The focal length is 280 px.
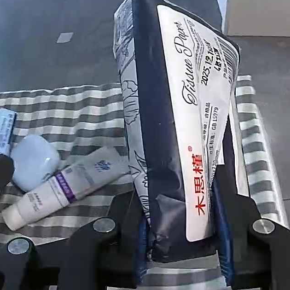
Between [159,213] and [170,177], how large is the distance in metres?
0.012

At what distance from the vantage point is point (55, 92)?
0.294 m

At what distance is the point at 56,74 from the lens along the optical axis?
43.03 inches

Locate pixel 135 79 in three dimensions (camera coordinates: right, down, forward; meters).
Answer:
(-0.003, -0.022, 0.093)

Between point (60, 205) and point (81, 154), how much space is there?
5.1 cm

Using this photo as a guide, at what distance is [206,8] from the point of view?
1268mm

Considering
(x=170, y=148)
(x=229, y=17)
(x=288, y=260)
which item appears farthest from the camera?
(x=229, y=17)

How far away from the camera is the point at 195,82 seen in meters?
0.098

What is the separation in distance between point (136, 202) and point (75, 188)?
14.3cm

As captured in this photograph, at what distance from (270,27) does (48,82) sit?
96.2 cm

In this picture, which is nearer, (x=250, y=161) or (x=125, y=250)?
(x=125, y=250)

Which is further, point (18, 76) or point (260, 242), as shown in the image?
point (18, 76)

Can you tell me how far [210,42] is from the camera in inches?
4.33

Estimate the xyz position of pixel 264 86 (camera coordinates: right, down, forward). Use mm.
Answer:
(432, -206, 951)

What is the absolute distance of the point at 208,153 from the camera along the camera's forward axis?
3.95 inches

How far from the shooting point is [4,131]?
0.734 feet

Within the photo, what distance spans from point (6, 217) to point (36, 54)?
1.147 meters

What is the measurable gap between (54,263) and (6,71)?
1.291 m

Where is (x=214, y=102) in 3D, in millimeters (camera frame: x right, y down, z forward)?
(27, -16, 106)

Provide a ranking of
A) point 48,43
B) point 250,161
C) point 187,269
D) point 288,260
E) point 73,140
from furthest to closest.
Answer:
point 48,43
point 73,140
point 250,161
point 187,269
point 288,260

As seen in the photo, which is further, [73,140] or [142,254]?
[73,140]

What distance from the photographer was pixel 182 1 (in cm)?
132.8

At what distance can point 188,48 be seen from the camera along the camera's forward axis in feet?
0.325
